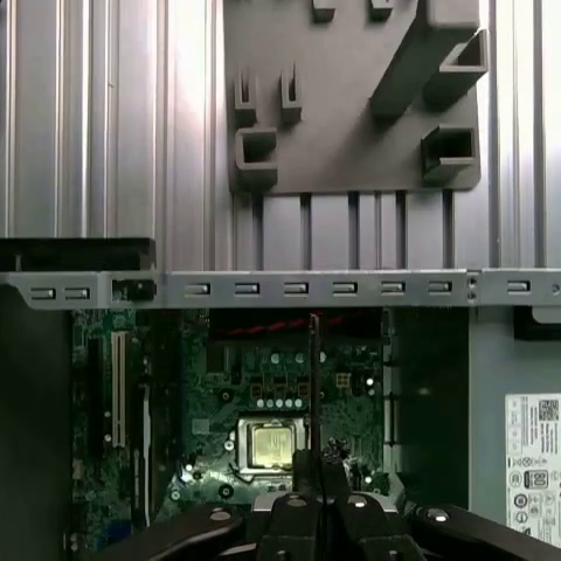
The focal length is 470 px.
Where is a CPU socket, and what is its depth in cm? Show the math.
Position in the image: (270, 441)
Edges: (271, 416), (271, 475)
Size in pixels = 475 - 416 = 59 px
Physical size ~ 4.6 cm
Distance = focal length * physical size / size in pixels = 470 * 4.6 / 59 = 36.6 cm
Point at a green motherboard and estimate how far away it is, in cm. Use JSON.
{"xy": [189, 420], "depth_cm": 36.2}
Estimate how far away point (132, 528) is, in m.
0.357
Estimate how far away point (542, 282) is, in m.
0.215
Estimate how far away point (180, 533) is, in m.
0.094
